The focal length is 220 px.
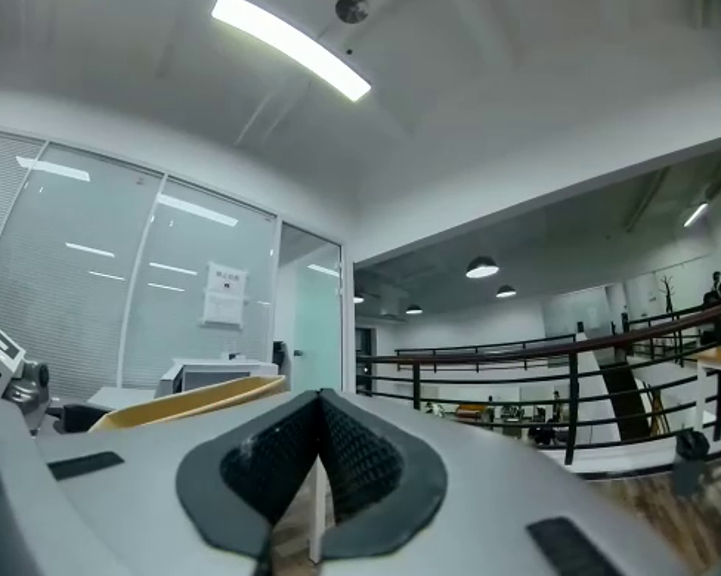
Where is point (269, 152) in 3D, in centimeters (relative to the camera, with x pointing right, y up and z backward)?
(-95.0, 148.9, -206.6)

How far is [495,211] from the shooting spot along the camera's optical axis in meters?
1.816

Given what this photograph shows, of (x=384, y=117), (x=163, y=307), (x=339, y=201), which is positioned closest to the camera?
(x=163, y=307)

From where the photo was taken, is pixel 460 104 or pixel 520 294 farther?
pixel 520 294

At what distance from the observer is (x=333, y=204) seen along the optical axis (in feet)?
8.862

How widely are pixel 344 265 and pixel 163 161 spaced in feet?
7.004

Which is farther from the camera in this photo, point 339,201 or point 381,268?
point 381,268

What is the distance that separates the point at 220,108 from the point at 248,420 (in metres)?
2.823

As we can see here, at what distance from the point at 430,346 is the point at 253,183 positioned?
19.089 feet

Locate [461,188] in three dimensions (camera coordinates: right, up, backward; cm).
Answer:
(101.9, 96.3, -205.0)

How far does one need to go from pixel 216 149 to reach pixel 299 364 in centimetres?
253.7

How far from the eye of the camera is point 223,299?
1.505m

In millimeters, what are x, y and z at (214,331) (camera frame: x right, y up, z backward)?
(-1058, -334, -1412)

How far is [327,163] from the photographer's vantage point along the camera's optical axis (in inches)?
108.65

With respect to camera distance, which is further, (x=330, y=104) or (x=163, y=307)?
(x=330, y=104)

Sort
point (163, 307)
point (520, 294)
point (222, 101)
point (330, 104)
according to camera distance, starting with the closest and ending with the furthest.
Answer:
point (163, 307) < point (222, 101) < point (330, 104) < point (520, 294)

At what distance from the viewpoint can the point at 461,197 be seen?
2037 mm

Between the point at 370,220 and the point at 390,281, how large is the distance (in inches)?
129.17

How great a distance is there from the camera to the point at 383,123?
2.331m

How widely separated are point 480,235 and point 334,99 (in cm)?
360.2

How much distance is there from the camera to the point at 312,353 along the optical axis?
2.550 m

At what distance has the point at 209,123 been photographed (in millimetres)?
1539

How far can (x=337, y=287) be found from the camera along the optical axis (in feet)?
8.449
